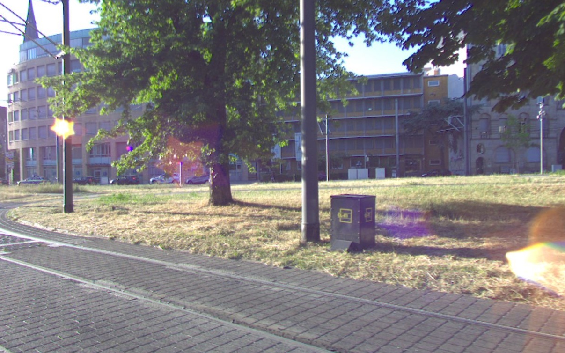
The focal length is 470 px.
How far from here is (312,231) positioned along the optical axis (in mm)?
8086

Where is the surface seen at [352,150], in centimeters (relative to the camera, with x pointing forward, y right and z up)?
(7979, 1153, 416)

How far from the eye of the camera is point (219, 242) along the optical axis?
8.59 meters

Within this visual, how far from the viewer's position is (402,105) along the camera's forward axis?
77979 mm

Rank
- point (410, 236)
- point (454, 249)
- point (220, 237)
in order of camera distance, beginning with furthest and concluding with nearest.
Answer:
point (220, 237) → point (410, 236) → point (454, 249)

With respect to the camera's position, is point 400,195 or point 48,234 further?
point 400,195

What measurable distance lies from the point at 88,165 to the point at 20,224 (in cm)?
6751

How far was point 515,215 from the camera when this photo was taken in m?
10.4

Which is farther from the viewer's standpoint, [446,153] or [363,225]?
[446,153]

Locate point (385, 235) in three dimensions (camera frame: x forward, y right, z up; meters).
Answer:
(8.74, 1.84, -1.03)

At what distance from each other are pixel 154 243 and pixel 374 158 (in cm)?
6882

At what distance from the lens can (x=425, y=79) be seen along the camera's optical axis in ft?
255

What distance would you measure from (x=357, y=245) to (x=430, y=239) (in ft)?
4.87

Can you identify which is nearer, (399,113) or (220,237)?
(220,237)

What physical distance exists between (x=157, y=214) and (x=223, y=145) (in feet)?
10.8

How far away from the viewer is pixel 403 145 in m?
77.9

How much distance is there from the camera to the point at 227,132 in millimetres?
11743

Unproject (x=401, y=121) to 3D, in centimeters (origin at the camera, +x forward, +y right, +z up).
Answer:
(7444, 1818, 816)

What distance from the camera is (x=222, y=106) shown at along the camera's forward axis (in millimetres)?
13212

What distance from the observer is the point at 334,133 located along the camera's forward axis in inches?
3166

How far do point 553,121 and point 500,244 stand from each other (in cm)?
7599

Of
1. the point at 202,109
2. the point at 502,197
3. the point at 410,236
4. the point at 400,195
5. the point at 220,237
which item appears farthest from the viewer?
the point at 400,195

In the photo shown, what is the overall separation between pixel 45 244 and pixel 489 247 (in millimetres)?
8355
